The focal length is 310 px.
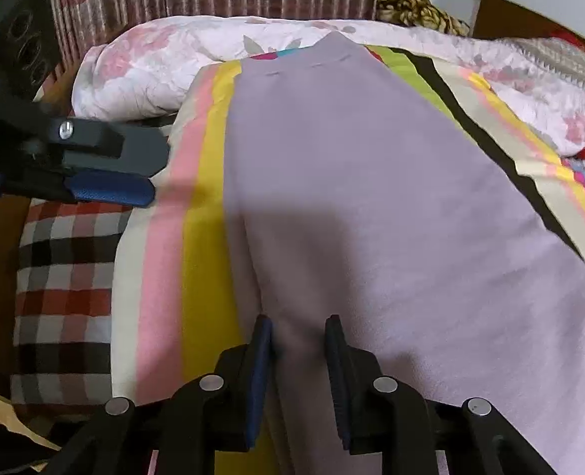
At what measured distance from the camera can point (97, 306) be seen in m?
0.336

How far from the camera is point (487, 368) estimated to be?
0.107 m

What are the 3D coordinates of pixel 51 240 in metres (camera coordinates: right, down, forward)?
(-0.364, 0.000, 0.363)

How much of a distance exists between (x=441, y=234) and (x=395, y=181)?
4.7 centimetres

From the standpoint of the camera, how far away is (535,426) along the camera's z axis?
86mm

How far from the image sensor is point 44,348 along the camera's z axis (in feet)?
0.921

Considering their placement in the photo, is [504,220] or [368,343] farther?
[504,220]

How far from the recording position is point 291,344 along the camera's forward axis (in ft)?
0.393

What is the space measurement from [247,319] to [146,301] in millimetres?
51

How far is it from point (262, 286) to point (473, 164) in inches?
7.16

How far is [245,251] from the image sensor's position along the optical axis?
15.5cm

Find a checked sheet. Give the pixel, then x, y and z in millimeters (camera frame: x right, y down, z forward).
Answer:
(63, 269), at (-324, 41, 349)

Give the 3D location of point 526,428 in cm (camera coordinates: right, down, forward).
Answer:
(10.2, 8.2, 8.6)

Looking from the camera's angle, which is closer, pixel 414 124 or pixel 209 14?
pixel 414 124

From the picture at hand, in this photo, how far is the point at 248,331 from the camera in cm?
12.8

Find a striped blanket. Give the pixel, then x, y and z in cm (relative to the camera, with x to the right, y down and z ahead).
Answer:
(199, 239), at (-5.0, 0.1, 16.2)

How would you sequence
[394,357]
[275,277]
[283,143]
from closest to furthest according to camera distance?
[394,357], [275,277], [283,143]

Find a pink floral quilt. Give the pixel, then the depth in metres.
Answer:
(175, 54), 0.557 metres

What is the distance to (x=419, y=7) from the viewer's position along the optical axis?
1286 millimetres

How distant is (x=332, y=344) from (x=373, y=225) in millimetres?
81
